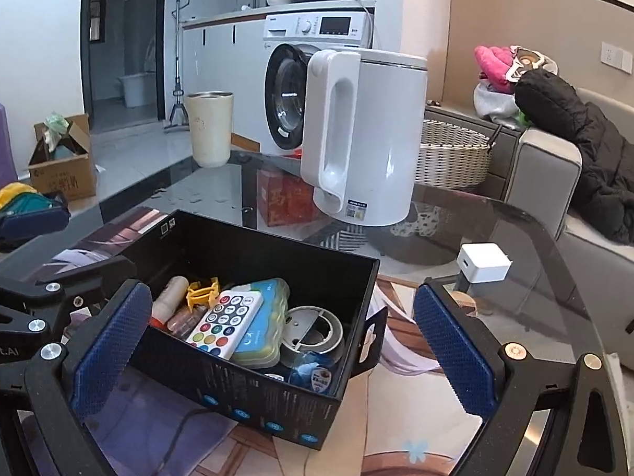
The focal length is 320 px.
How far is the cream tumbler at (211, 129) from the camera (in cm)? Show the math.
Physical size: about 7.4 cm
Edge pixels: (189, 129), (231, 129)
Apparent size = 231 - 189 = 42 px
Distance from the camera = focal length * physical size / apparent size = 320 * 7.4 / 42 = 56.4 cm
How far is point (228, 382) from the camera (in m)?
0.145
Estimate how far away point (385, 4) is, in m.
1.014
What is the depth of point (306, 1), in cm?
134.4
